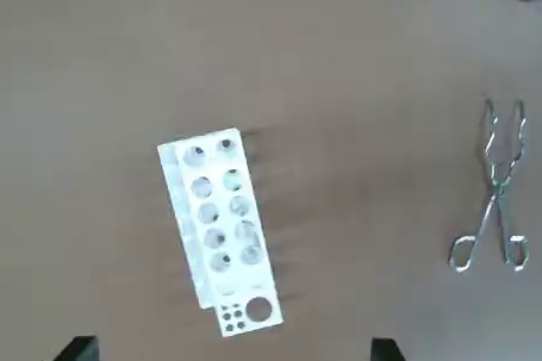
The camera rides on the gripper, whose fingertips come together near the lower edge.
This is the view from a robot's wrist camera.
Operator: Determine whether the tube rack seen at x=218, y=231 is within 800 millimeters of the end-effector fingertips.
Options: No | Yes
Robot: Yes
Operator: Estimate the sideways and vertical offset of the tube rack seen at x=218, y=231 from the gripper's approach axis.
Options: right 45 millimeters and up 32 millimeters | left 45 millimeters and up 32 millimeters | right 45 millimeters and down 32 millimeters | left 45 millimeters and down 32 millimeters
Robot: left 45 millimeters and down 32 millimeters
